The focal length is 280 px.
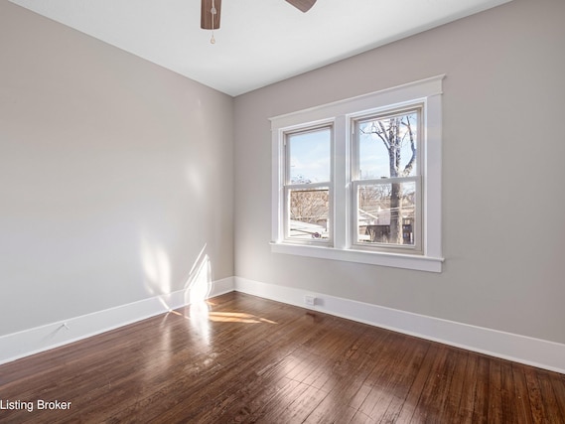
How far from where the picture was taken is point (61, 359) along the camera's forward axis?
2.25 m

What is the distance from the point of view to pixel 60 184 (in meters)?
2.49

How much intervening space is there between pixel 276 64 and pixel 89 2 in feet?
5.86

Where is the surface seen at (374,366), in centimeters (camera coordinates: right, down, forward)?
(72, 121, 219)

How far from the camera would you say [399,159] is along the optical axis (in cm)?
288

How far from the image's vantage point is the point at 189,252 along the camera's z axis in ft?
11.8

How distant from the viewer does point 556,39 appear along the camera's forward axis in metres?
2.13

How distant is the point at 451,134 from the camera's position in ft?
8.31

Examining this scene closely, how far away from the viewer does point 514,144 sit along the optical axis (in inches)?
89.4

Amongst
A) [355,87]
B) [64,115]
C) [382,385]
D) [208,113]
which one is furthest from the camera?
[208,113]

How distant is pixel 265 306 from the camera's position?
11.5 feet

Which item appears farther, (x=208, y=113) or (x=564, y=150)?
(x=208, y=113)

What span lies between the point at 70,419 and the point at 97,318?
4.10 feet

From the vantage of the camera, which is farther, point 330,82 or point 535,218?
point 330,82

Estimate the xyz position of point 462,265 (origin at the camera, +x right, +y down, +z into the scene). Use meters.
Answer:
(1.58, 0.47, 2.49)

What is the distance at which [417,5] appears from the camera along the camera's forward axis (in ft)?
7.59

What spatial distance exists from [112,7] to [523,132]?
11.4ft

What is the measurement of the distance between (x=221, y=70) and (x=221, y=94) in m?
0.64

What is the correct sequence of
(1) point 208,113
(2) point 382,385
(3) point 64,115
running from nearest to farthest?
(2) point 382,385
(3) point 64,115
(1) point 208,113

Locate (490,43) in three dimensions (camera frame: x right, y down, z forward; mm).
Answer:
(1723, -1403, 2358)

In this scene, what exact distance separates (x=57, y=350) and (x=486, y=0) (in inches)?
182

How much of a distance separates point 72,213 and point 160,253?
986 mm
